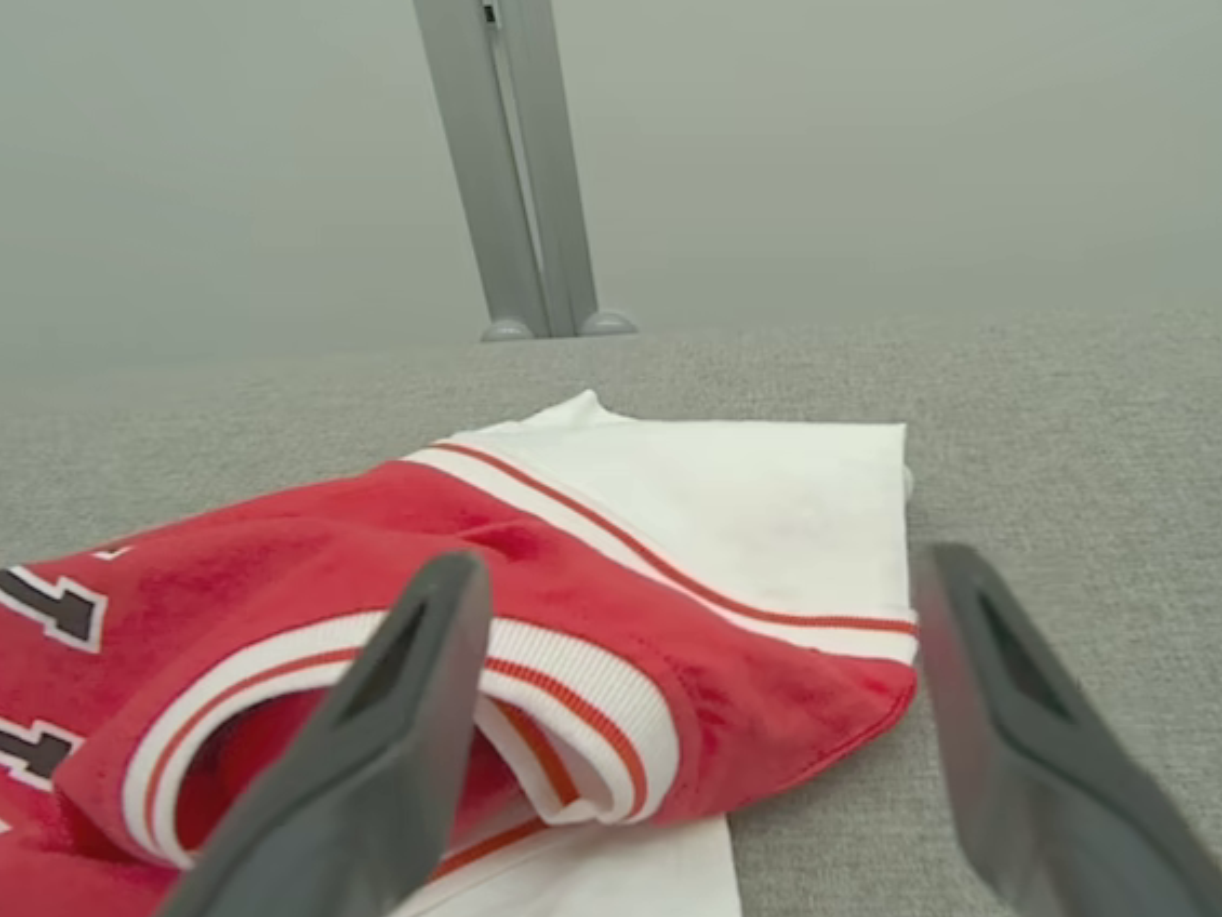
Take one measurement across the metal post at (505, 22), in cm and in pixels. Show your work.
True size ≈ 7.8 cm
Edges: (423, 39), (552, 14)
Size in the image = sqrt((552 - 423)^2 + (39 - 14)^2) = 131 px
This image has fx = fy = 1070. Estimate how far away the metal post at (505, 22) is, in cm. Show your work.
Depth = focal length * true size / size in the image = 1070 * 7.8 / 131 = 63.7 cm
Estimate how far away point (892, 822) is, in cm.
20.5
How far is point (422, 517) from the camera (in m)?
0.22
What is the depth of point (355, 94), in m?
0.64
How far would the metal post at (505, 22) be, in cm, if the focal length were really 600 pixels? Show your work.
Depth = focal length * true size / size in the image = 600 * 7.8 / 131 = 35.7 cm
